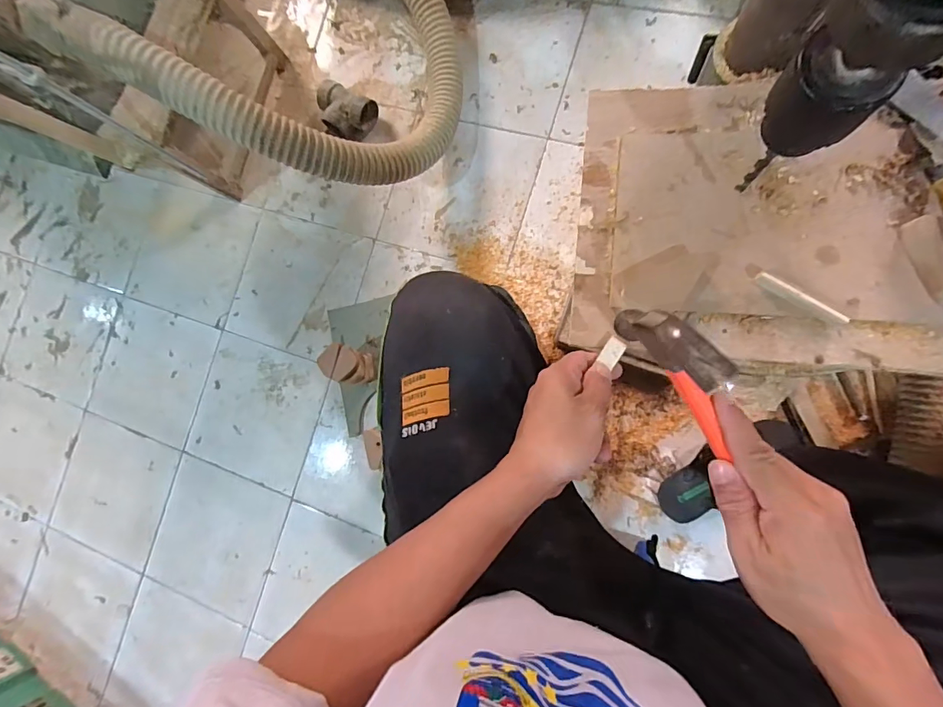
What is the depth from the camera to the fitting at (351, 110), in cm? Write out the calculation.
Opposite edges: (316, 93), (376, 123)
True size across the view ≈ 14.8 cm
Apparent size = sqrt((376 - 316)^2 + (123 - 93)^2) = 67 px
Focal length ≈ 450 px
Depth = focal length * true size / apparent size = 450 * 14.8 / 67 = 99.4 cm
